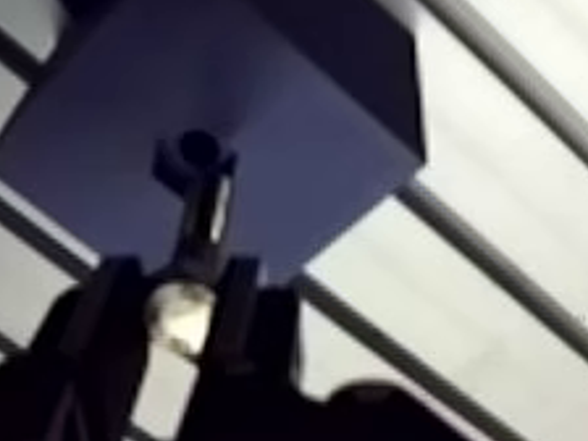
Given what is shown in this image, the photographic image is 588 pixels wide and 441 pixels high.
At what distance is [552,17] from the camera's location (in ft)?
0.898

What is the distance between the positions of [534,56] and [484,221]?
58 mm

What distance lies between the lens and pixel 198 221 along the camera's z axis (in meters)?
0.194

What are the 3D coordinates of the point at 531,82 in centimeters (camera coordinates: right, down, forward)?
(7.1, -4.1, 29.3)

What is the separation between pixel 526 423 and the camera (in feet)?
1.186

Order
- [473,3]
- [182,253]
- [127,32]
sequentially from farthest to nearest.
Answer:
[473,3]
[127,32]
[182,253]

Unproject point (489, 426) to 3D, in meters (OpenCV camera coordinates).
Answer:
(0.074, 0.079, 0.373)

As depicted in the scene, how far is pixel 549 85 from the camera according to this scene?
29.3 centimetres

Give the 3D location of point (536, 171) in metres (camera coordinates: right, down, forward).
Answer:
(0.074, -0.015, 0.302)

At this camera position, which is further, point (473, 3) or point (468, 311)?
point (468, 311)

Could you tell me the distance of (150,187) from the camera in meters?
0.232

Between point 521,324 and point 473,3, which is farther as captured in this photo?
point 521,324

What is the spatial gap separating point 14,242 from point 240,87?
14.6 cm

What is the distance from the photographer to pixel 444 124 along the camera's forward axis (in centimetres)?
29.5

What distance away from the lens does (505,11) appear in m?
0.274

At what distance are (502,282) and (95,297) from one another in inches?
7.89

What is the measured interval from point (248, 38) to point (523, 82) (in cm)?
11.5

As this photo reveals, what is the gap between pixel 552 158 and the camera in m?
0.299

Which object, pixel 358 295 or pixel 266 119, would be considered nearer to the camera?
pixel 266 119

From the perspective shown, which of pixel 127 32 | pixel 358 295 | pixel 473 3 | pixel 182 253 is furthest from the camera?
pixel 358 295

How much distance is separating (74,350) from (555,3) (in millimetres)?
184

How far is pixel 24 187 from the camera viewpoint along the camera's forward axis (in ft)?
0.766

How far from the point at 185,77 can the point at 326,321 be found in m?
0.145
